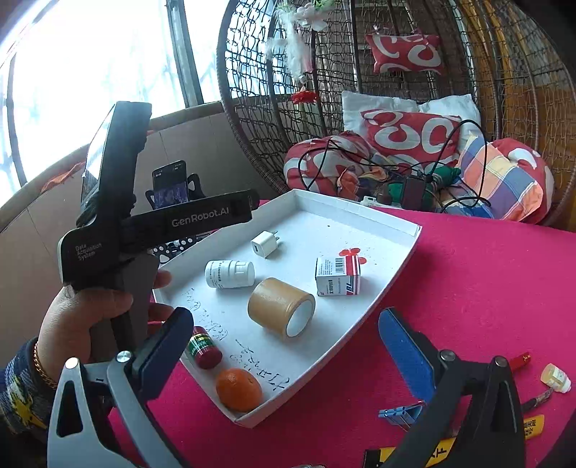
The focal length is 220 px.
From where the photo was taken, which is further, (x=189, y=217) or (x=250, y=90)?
(x=250, y=90)

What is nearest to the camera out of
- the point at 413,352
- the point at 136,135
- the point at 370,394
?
the point at 413,352

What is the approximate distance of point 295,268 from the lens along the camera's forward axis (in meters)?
0.297

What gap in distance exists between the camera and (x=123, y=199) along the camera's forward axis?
0.313 ft

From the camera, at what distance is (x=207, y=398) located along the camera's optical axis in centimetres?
16.8

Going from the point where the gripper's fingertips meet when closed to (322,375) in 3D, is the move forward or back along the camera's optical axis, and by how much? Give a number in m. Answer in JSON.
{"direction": "forward", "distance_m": 0.045}

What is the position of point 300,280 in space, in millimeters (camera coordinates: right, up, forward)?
(18, -47, 277)

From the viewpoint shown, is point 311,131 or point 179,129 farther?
point 311,131

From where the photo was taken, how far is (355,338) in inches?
7.79

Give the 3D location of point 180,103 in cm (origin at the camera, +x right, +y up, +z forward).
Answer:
(-39.2, 51.9, 63.4)

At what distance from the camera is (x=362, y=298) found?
0.766ft

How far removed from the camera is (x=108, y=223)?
3.43 inches

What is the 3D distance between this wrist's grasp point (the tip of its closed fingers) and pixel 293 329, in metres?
0.093

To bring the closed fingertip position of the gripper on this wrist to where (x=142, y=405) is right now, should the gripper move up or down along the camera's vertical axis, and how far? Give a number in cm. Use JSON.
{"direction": "down", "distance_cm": 1.6}

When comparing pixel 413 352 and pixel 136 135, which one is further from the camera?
pixel 136 135

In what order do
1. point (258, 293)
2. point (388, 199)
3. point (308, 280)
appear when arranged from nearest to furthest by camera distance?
point (258, 293), point (308, 280), point (388, 199)

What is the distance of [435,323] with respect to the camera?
0.182m

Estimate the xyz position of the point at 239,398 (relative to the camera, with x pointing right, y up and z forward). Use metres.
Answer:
(-0.035, -0.117, 0.136)

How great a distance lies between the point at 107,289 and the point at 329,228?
0.321 meters

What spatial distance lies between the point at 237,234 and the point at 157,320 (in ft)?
0.776

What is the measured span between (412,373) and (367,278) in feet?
0.636

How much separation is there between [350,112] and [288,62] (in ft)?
1.025

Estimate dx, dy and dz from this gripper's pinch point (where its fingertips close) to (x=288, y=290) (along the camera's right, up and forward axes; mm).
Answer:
(1, -7, 73)

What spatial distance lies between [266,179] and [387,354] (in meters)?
0.424

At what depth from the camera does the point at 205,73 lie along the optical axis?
2.036 ft

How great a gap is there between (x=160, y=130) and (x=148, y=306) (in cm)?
55.0

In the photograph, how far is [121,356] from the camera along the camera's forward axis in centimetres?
6.3
